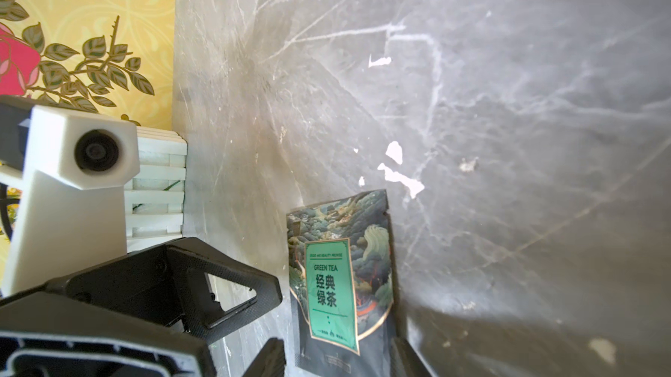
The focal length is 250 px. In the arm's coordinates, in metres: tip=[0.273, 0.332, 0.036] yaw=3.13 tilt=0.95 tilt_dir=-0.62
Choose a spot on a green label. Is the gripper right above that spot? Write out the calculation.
Green label: at (330, 288)
Going straight down, the gripper lands at: (384, 328)
Error right in the image ≈ -0.034 m
Error up in the image ≈ 0.010 m
Image right, in the arm's axes = (cos(yaw), sin(yaw)) = (cos(3.13), sin(3.13)) = (-1.000, 0.012)
Image up, in the arm's axes = (-sin(yaw), cos(yaw)) = (-0.012, -1.000)
Move = error right × image right + error up × image up = -0.034 × (-1.000, 0.012) + 0.010 × (-0.012, -1.000) = (0.034, -0.010) m
New position = tip + move = (0.273, 0.332) + (0.034, -0.010) = (0.307, 0.322) m
Length of the move = √(0.034² + (-0.010)²) = 0.035 m
Lined up (within 0.02 m)? 0.035 ≥ 0.02, so no
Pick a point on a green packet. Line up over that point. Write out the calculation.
Green packet: at (338, 233)
Going straight down, the gripper lands at: (384, 328)
Error right in the image ≈ -0.029 m
Error up in the image ≈ 0.038 m
Image right, in the arm's axes = (cos(yaw), sin(yaw)) = (cos(3.13), sin(3.13)) = (-1.000, 0.012)
Image up, in the arm's axes = (-sin(yaw), cos(yaw)) = (-0.012, -1.000)
Move = error right × image right + error up × image up = -0.029 × (-1.000, 0.012) + 0.038 × (-0.012, -1.000) = (0.029, -0.038) m
New position = tip + move = (0.273, 0.332) + (0.029, -0.038) = (0.302, 0.294) m
Length of the move = √(0.029² + (-0.038)²) = 0.048 m
Already lined up (within 0.02 m)? 0.048 ≥ 0.02, so no
